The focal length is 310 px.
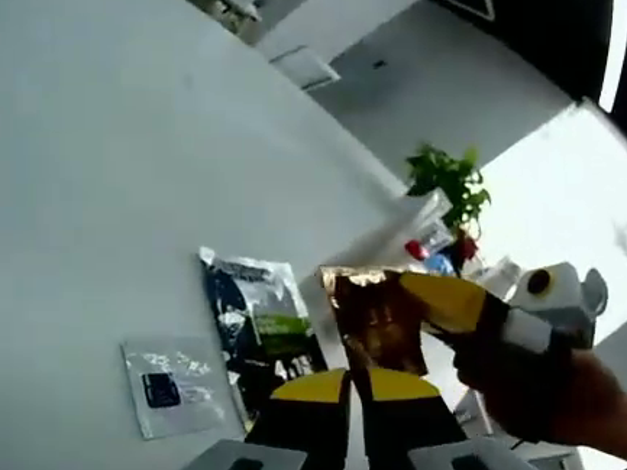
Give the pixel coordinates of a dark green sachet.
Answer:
(264, 317)

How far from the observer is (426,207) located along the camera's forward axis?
26.6 cm

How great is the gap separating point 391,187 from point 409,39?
8.104 feet

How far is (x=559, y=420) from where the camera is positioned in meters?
0.13

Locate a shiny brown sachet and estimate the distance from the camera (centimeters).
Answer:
(372, 317), 14.4 centimeters

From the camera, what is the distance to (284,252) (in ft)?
1.21

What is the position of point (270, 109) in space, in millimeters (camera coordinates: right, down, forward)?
(-103, -285, 654)

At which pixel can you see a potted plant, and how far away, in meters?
[452, 180], 1.003 meters

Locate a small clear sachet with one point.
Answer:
[173, 385]

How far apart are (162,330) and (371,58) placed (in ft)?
11.54

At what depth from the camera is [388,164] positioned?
2726mm

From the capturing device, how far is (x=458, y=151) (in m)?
2.37

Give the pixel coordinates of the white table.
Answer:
[54, 172]

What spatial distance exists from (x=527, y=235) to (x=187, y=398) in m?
2.48

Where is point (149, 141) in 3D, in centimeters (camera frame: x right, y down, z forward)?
(-17.6, -9.9, 28.2)

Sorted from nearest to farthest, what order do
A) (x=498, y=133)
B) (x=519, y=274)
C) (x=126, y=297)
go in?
(x=126, y=297), (x=519, y=274), (x=498, y=133)

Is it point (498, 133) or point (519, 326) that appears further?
point (498, 133)

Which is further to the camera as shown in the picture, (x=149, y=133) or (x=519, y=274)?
(x=519, y=274)

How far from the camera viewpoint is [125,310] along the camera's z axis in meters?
0.17

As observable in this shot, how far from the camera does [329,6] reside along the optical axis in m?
2.12

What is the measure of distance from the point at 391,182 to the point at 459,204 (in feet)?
1.82

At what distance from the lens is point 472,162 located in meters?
1.03
